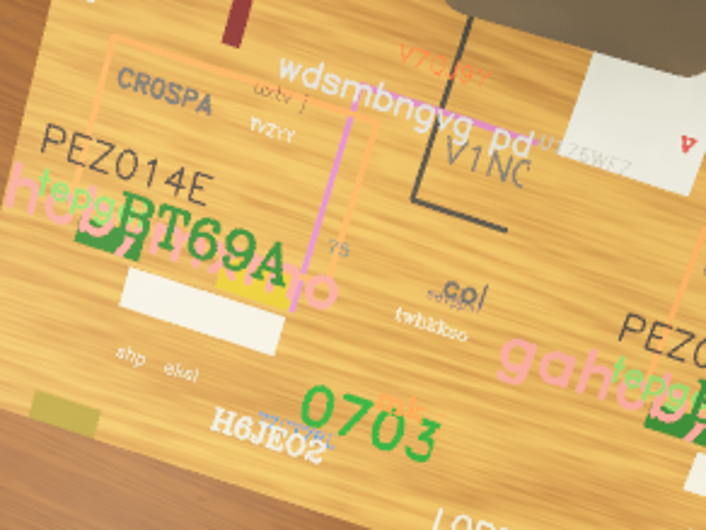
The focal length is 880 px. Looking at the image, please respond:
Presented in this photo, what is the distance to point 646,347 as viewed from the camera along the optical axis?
29.3 centimetres

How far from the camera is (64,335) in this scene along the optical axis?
1.009ft

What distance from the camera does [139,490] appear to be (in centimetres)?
31.0

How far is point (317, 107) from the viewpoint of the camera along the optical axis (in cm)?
29.6

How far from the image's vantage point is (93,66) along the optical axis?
0.301 meters

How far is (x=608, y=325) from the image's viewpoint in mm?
293
